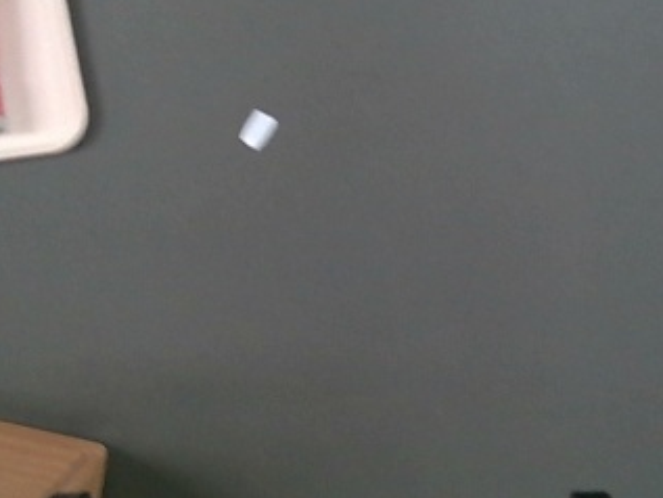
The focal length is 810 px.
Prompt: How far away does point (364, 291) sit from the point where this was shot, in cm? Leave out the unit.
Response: 69.4

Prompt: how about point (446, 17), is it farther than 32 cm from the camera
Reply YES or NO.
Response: YES

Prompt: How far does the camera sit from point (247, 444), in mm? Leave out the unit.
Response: 724

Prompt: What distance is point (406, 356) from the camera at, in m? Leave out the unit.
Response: 0.703

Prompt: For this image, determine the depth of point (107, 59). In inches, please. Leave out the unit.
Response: 26.3

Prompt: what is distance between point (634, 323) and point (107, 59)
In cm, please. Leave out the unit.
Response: 49.9

